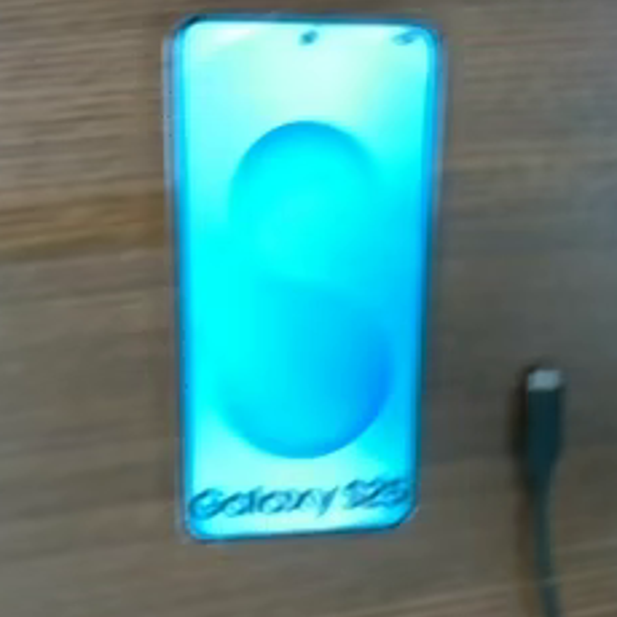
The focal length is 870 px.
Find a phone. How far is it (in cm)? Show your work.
Location: (301, 92)
Endpoints: (304, 20), (304, 532)
Apparent size = 532 - 20 = 512 px
Physical size ~ 14.3 cm
Distance = focal length * physical size / apparent size = 870 * 14.3 / 512 = 24.3 cm
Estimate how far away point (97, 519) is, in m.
0.257
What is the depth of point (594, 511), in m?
0.289
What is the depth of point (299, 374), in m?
0.246
